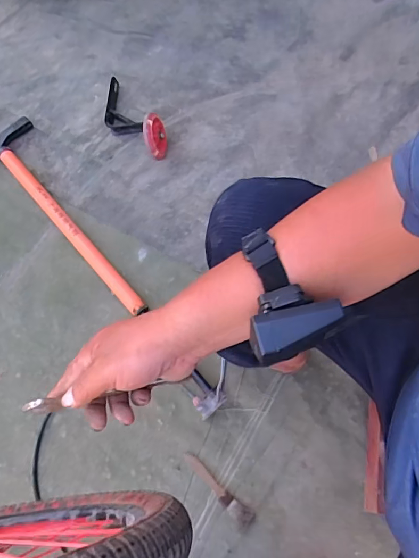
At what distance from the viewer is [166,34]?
111.9 centimetres

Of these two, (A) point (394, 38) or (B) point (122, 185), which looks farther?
(A) point (394, 38)

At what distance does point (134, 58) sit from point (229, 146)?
0.389 m

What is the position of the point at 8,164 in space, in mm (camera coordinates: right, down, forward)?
(-482, -276, 964)

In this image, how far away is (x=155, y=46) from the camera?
1.101m

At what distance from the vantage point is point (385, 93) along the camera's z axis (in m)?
1.037

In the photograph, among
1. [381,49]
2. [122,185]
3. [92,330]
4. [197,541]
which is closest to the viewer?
[197,541]

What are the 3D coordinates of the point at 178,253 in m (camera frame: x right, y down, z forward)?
(-0.070, -0.058, 0.908)

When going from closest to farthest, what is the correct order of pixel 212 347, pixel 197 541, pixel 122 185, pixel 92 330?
pixel 212 347
pixel 197 541
pixel 92 330
pixel 122 185

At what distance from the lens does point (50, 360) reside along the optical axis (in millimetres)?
795

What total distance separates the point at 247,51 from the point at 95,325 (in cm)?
82.1

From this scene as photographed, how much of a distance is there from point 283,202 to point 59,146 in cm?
80.9

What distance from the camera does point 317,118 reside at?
40.46 inches

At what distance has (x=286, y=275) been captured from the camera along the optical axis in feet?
1.071

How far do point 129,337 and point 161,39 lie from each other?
1.046 metres

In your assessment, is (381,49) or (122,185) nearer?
(122,185)

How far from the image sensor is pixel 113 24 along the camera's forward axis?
44.34 inches

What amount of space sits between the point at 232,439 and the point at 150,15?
1.137 metres

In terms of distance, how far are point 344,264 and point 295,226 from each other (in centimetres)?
4.7

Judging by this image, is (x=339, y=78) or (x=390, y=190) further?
(x=339, y=78)

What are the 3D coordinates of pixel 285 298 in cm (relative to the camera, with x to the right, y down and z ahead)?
(5.7, 1.4, 32.0)

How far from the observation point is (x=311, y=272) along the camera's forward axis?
1.058ft

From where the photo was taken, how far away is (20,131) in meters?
0.998
